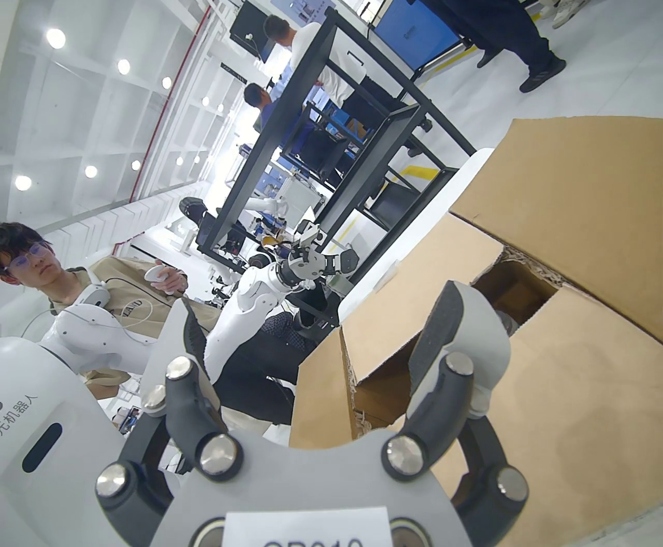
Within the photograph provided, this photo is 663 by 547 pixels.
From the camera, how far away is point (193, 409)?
2.63 inches

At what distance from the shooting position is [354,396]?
29.4cm

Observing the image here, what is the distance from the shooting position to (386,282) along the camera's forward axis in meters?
0.356

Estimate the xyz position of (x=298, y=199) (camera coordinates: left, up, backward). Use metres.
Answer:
(0.363, 1.000, -3.319)

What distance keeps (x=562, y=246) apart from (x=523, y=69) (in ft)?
6.196

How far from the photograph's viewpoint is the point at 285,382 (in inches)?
37.25

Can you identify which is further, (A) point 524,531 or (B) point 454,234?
(B) point 454,234

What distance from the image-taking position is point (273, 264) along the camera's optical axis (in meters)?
0.549

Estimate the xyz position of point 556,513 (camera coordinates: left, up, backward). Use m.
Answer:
(-0.120, -0.122, -0.115)

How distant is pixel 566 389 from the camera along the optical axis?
0.137 m

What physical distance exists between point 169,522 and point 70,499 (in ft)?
1.587

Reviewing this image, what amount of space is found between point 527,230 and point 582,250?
0.050 metres

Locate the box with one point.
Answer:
[570, 207]

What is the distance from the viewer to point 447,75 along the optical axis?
214.5 centimetres

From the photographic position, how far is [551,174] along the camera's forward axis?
20.3 centimetres

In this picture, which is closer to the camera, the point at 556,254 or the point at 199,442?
the point at 199,442

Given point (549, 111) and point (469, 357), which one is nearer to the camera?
point (469, 357)

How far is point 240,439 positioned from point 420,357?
62 millimetres
